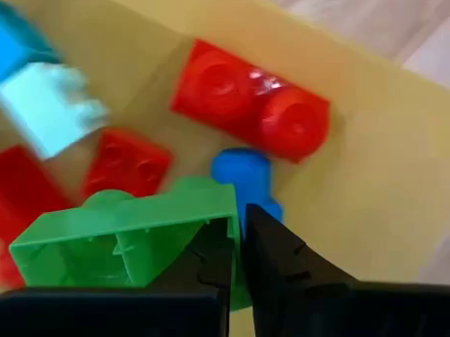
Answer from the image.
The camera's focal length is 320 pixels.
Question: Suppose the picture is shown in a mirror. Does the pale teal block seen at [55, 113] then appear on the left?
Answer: no

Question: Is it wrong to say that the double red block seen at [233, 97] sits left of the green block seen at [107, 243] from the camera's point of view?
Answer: yes

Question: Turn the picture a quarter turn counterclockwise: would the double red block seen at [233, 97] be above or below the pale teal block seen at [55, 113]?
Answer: above

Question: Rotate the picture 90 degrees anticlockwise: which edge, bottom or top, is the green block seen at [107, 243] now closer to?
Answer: bottom

